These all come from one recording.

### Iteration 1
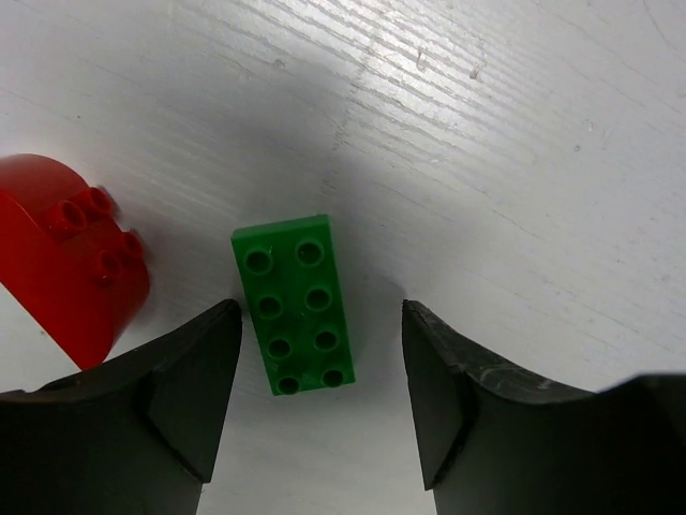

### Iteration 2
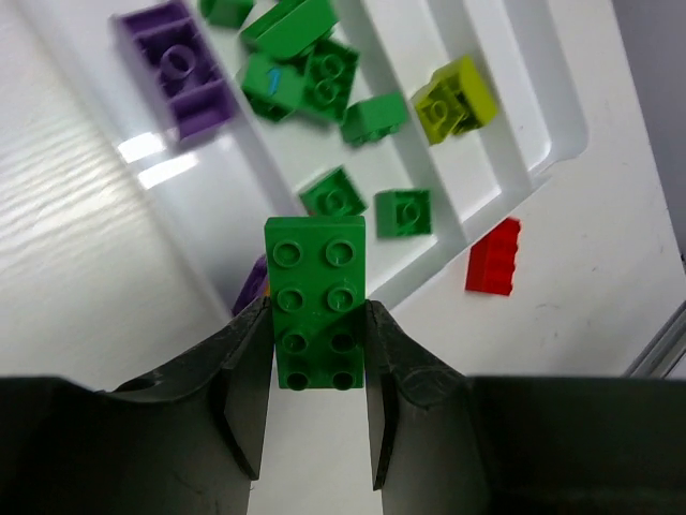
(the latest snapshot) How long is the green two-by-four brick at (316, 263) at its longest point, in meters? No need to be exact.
0.06 m.
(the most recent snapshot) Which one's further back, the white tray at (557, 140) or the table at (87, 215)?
The white tray.
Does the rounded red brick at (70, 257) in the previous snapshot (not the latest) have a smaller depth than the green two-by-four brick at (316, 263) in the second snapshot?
Yes.
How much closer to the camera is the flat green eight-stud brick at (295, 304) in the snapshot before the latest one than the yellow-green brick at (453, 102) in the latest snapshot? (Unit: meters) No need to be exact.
0.15 m.
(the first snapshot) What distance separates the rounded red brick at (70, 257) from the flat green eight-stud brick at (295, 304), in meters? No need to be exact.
0.07 m.
